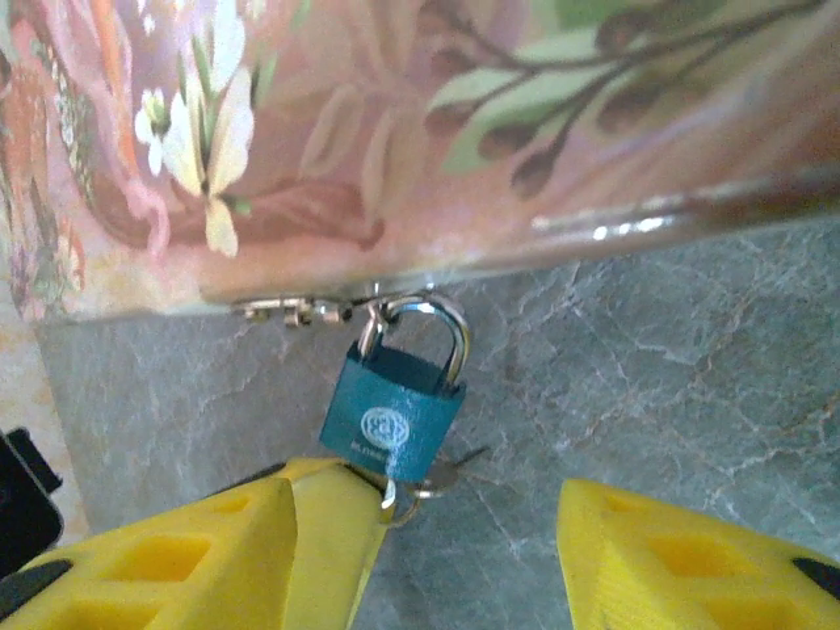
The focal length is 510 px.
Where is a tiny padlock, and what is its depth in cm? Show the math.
Location: (395, 406)
Opposite edges: (345, 363), (461, 402)
Span in the image = sqrt((461 - 345)^2 + (402 - 363)^2) = 122 px
Physical span ≈ 2.4 cm
Distance = focal length * physical span / span in the image = 510 * 2.4 / 122 = 10.0 cm
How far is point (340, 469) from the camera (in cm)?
11.7
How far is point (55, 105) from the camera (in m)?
0.10
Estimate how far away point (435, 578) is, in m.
0.18
